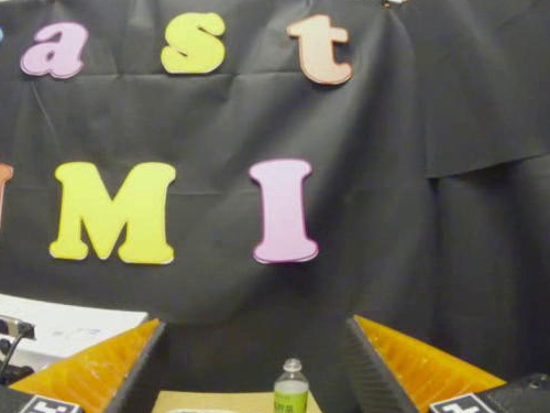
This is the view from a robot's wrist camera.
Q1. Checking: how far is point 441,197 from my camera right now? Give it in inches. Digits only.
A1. 35.6

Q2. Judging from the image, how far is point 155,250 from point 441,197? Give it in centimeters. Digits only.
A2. 79.0

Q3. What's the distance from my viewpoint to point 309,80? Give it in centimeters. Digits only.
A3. 96.9

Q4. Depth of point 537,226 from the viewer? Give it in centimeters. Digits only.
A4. 58.8

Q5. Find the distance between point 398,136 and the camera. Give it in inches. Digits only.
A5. 37.9

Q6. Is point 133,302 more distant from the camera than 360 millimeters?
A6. yep

